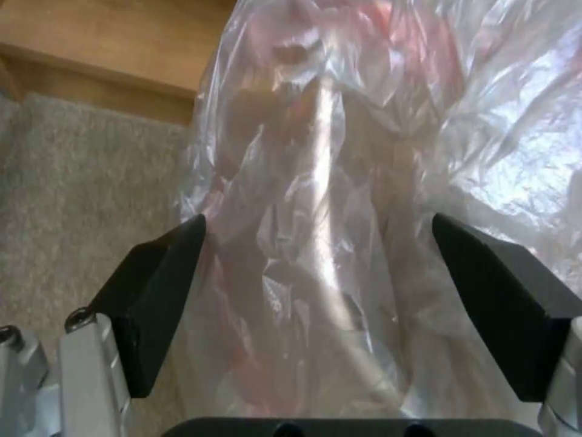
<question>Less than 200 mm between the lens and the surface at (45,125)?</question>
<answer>no</answer>
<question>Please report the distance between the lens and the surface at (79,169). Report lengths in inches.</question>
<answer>14.0 in</answer>
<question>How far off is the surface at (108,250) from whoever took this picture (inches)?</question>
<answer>13.5 in</answer>
